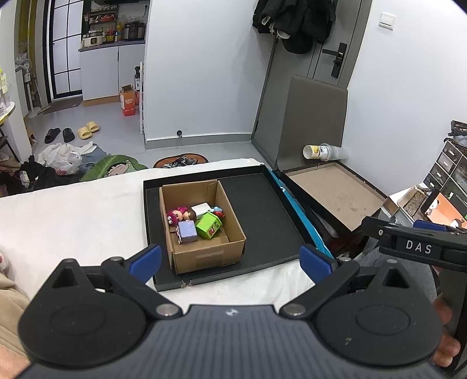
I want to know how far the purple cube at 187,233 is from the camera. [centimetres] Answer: 48.7
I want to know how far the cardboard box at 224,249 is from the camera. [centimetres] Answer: 43.5
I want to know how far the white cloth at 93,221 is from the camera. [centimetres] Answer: 51.2
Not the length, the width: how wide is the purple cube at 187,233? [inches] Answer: 1.8
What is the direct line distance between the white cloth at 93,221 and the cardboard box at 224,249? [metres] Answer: 0.377
